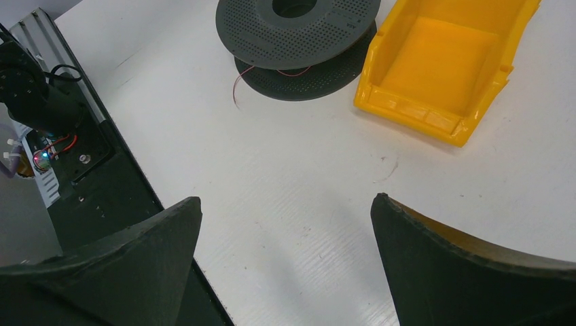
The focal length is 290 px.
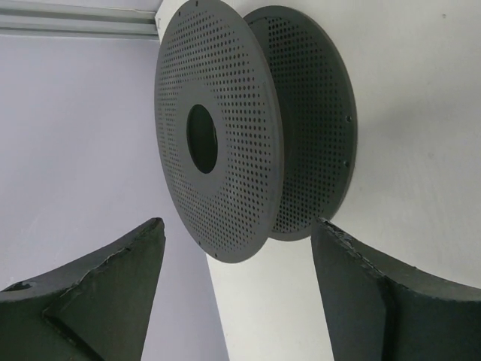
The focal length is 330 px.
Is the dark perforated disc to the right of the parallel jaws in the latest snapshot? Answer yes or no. No.
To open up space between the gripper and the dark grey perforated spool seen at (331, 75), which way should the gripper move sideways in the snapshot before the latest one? Left.
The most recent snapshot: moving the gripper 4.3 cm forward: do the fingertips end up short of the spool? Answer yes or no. Yes.
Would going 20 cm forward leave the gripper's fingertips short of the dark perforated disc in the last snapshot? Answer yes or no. No.
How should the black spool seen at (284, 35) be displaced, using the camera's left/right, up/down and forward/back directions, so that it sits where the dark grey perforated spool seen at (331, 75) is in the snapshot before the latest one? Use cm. 5.9 cm to the right, 3.0 cm down, 4.7 cm forward.
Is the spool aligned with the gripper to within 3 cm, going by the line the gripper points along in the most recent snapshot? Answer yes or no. Yes.
